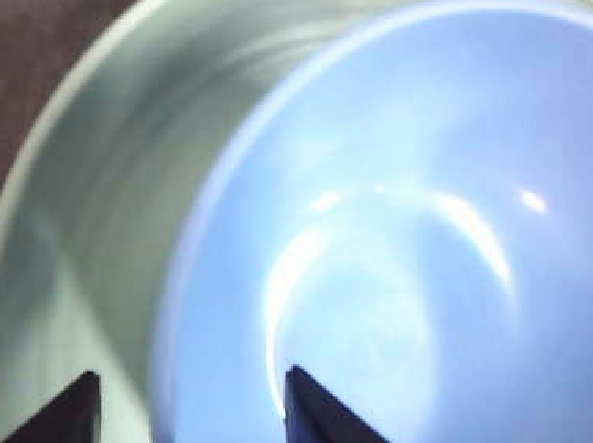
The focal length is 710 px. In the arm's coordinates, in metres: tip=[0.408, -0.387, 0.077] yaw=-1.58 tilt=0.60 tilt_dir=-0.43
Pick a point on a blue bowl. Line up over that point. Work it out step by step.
Blue bowl: pixel (441, 225)
Where the gripper would land: (181, 387)
Error right in the picture ≈ 0.070 m
Error up in the picture ≈ 0.037 m
Picture right, in the arm's axes = (cos(yaw), sin(yaw)) = (cos(-1.58), sin(-1.58)) = (-0.009, -1.000)
Picture up, in the arm's axes = (-sin(yaw), cos(yaw)) = (1.000, -0.009)
Move = error right × picture right + error up × picture up = 0.070 × (-0.009, -1.000) + 0.037 × (1.000, -0.009) = (0.036, -0.070) m
Target = tip + move = (0.408, -0.387) + (0.036, -0.070) = (0.444, -0.457) m
Length of the move = √(0.036² + (-0.070)²) = 0.079 m
Lined up already (within 0.02 m)? 0.079 ≥ 0.02, so no
